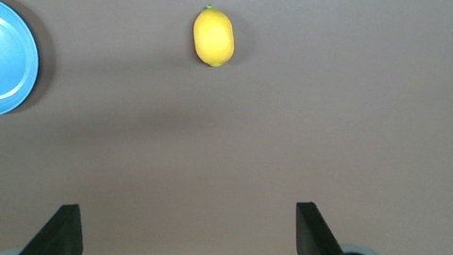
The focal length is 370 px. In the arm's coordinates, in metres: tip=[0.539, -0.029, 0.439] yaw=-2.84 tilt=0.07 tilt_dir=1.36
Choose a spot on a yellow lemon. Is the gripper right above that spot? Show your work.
Yellow lemon: pixel (214, 38)
Spot straight below the gripper: (213, 65)
Error right in the image ~ 0.004 m
Error up in the image ~ 0.048 m
Image right, in the arm's axes = (cos(yaw), sin(yaw)) = (cos(-2.84), sin(-2.84)) = (-0.955, -0.297)
Image up, in the arm's axes = (-sin(yaw), cos(yaw)) = (0.297, -0.955)
Move = error right * image right + error up * image up = 0.004 * (-0.955, -0.297) + 0.048 * (0.297, -0.955) = (0.010, -0.047) m
Target = tip + move = (0.539, -0.029) + (0.010, -0.047) = (0.549, -0.076) m
Distance to move = sqrt(0.010**2 + (-0.047)**2) = 0.048 m
Lined up (within 0.02 m)? 0.048 >= 0.02, so no
